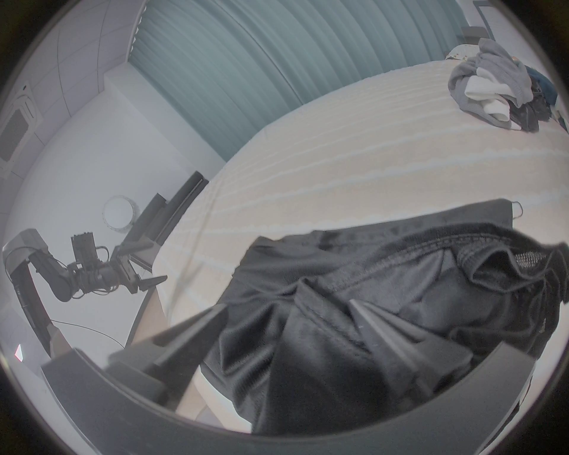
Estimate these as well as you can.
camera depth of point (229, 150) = 212 cm
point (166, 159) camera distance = 173 cm
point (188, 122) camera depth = 180 cm
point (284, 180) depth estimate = 32 cm
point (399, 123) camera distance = 21 cm
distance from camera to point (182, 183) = 195 cm
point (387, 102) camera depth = 29 cm
